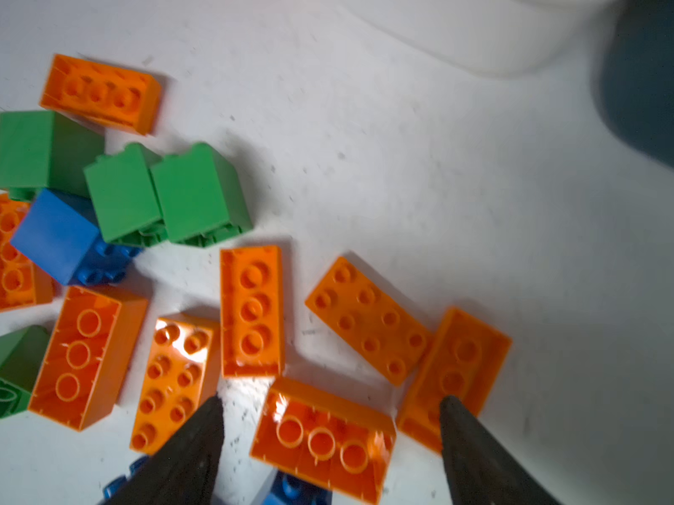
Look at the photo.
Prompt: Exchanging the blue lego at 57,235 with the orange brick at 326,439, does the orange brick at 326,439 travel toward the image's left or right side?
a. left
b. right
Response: a. left

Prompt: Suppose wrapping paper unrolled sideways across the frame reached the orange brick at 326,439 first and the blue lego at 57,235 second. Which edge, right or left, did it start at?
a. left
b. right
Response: b. right

